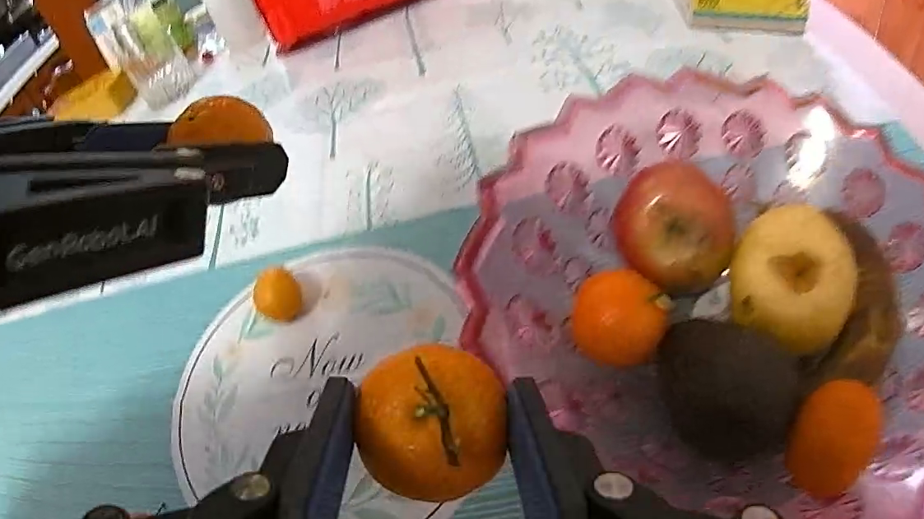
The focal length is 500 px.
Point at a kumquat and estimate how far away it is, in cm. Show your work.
Position in the image: (278, 294)
Edge pixels: (278, 266), (278, 322)
Size in the image = 322 - 266 = 56 px
Real size: about 3.4 cm
Distance = focal length * real size / size in the image = 500 * 3.4 / 56 = 30.4 cm
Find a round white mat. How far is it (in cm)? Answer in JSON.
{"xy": [231, 352], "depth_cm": 30.3}
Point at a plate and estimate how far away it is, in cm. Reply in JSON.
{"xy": [593, 122], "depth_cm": 26.5}
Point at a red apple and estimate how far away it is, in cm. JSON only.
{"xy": [675, 224], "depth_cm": 21.3}
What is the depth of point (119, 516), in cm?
6.6
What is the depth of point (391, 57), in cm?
48.6
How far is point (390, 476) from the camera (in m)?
0.107
